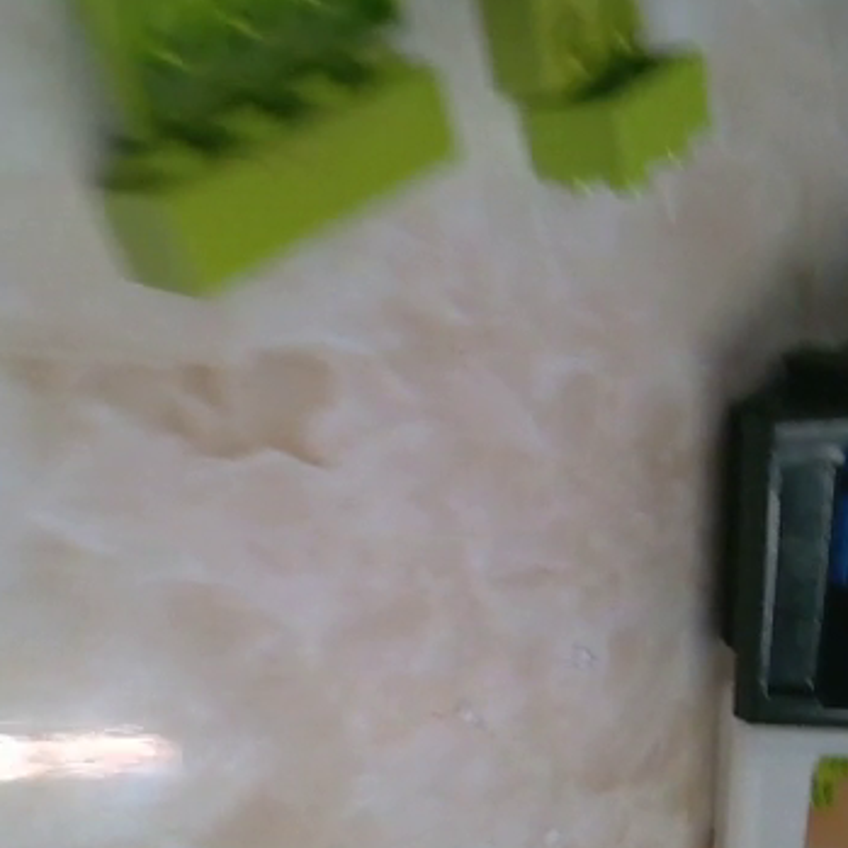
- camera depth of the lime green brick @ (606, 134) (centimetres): 21.8
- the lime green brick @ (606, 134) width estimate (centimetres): 2.2
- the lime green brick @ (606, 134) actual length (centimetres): 4.2
